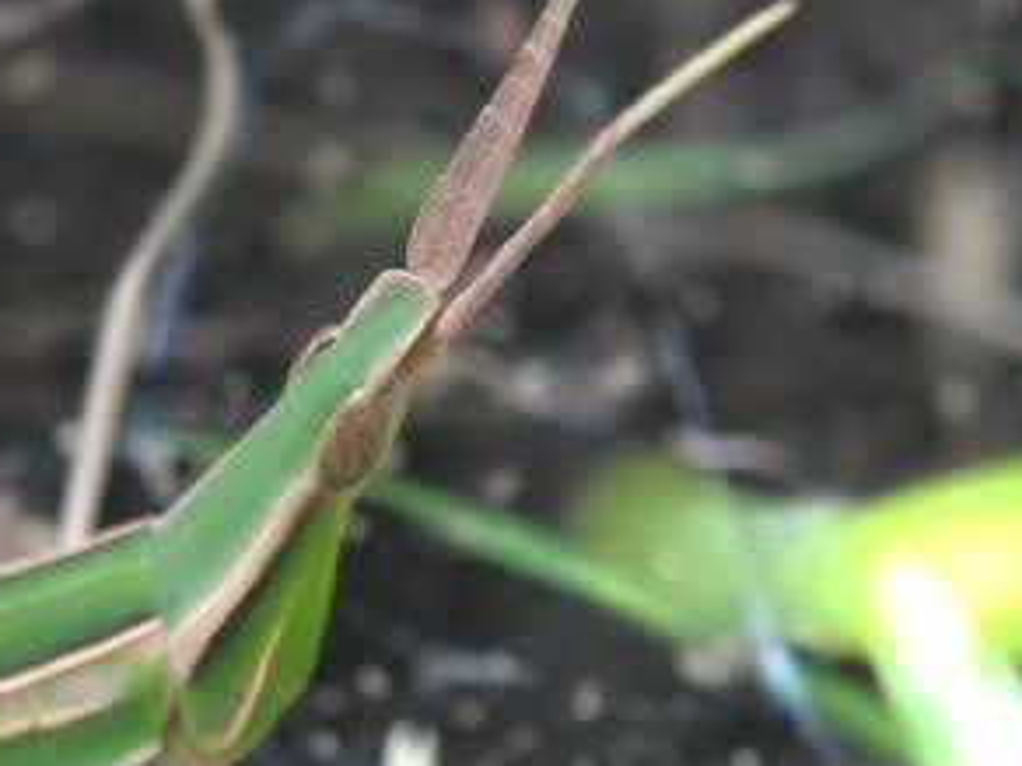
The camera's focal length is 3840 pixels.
1. At what distance from the camera does the green grass blade at pixel [635, 169] appear? Report lengths in m.
Approximately 0.153 m.
2. how far is it the green grass blade at pixel [635, 169] to the dry brown stick at pixel [148, 257]
Report lengths in m.
I get 0.033 m.
